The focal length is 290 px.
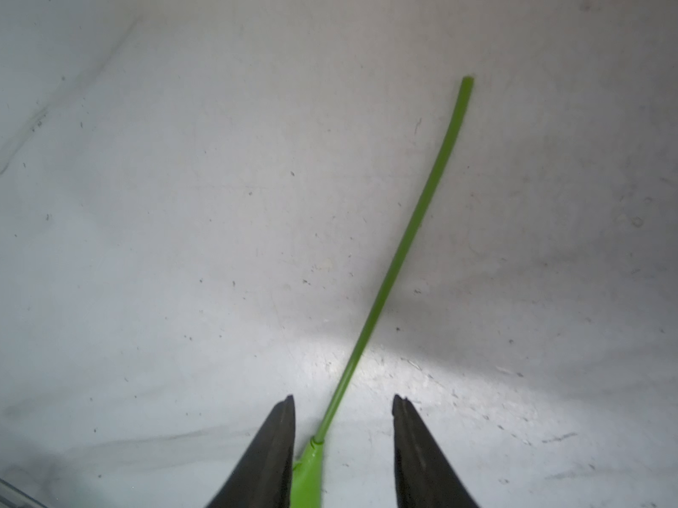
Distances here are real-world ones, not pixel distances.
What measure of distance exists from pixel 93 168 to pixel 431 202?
225mm

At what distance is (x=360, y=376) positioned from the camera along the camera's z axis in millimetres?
147

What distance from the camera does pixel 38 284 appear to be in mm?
229

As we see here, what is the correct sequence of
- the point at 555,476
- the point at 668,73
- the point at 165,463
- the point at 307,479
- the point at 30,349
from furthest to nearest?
1. the point at 30,349
2. the point at 165,463
3. the point at 307,479
4. the point at 555,476
5. the point at 668,73

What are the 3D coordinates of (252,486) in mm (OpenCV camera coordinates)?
(-19, 47, 61)

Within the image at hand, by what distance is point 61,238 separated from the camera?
0.216 meters

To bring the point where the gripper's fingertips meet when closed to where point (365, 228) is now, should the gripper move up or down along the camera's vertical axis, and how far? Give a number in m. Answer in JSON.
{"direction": "up", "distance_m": 0.062}

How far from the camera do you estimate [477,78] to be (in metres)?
0.120

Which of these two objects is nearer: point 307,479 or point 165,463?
point 307,479

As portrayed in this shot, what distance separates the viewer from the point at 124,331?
0.659 ft

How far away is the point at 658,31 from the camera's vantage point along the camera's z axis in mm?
101

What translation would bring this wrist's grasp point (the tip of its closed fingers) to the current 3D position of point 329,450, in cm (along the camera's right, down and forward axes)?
(-0.7, 5.0, 6.1)

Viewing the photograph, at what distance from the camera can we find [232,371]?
17.3 cm

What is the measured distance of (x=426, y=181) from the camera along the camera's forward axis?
12.9 centimetres

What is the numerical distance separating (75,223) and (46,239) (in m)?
0.037

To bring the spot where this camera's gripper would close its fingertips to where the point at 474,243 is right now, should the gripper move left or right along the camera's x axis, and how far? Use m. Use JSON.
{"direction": "right", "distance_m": 0.058}

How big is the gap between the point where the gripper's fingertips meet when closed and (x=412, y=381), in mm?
56

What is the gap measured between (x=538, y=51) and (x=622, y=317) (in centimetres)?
10.3

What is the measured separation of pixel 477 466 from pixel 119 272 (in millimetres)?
240

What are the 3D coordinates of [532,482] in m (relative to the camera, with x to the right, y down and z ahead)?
(0.086, 0.095, 0.125)

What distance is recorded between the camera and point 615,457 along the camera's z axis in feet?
0.374

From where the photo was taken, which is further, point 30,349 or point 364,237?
point 30,349

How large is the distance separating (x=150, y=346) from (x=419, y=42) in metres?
0.229

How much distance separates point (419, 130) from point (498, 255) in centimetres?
6.3

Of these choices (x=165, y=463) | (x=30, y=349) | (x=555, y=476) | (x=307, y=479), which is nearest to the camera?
(x=555, y=476)

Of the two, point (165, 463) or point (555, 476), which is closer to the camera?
point (555, 476)

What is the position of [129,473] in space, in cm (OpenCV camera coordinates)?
(-15.3, 15.0, 21.0)
